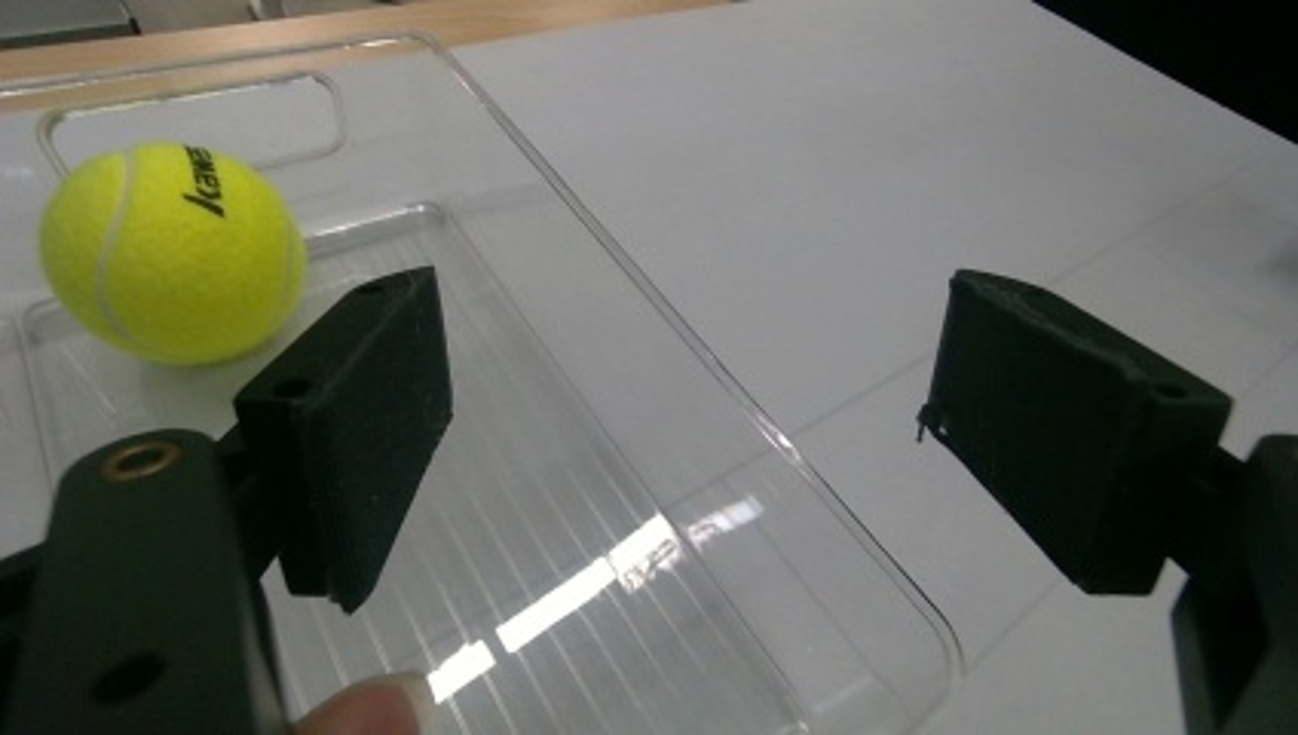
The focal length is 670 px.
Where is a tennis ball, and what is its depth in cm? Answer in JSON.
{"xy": [172, 252], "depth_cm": 17.7}
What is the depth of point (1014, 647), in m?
0.207
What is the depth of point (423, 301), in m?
0.097
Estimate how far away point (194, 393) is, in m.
0.218
